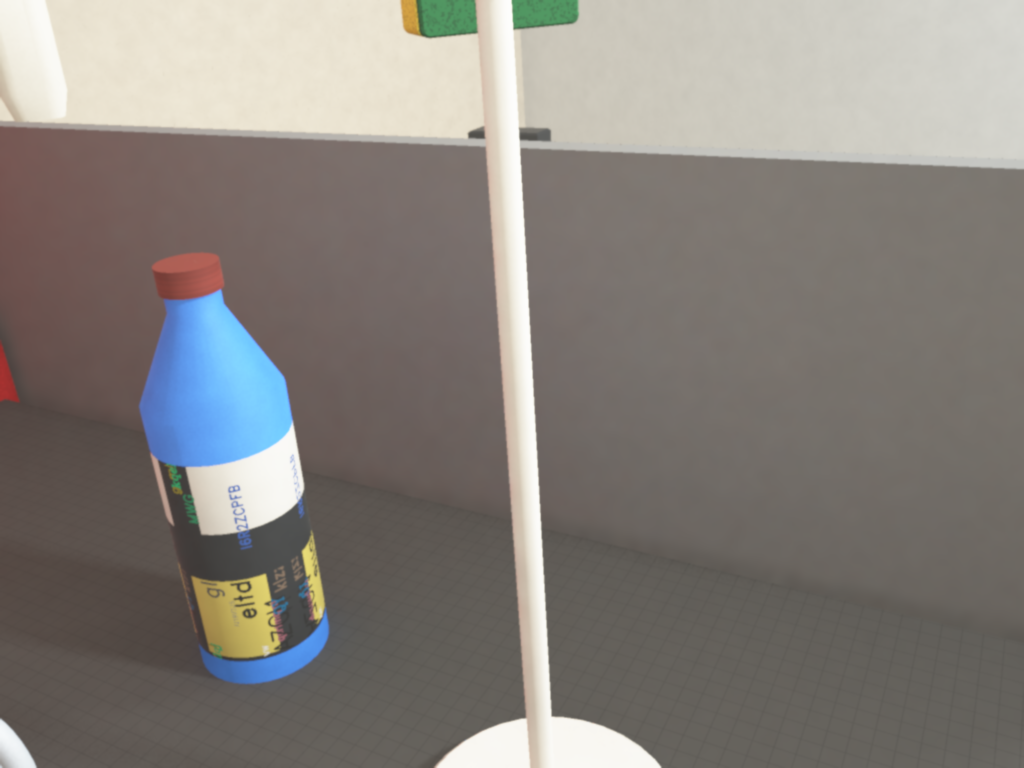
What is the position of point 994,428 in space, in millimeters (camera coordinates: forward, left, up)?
(474, -242, -22)

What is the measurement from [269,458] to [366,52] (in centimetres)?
356.6

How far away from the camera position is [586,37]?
377.7cm

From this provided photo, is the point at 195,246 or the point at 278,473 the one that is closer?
the point at 278,473

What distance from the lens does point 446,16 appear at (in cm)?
40.7

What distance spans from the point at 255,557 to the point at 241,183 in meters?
0.288

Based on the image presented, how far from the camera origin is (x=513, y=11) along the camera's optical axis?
416 mm

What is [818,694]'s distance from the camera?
0.468 metres

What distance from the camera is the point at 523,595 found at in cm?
34.5

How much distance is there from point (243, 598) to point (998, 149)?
2.656 m

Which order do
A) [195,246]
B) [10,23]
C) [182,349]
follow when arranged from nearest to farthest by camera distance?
1. [10,23]
2. [182,349]
3. [195,246]

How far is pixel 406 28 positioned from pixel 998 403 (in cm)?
33.8

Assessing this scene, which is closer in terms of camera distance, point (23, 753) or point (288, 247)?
point (23, 753)

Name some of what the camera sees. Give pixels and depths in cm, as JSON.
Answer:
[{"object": "bottle", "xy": [231, 483], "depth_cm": 45.0}]

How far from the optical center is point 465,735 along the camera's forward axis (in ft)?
1.502

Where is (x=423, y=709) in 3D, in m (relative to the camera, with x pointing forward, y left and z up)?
(0.475, 0.044, -0.163)

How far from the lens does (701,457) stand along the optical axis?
0.561 meters

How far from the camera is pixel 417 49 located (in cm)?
385.4
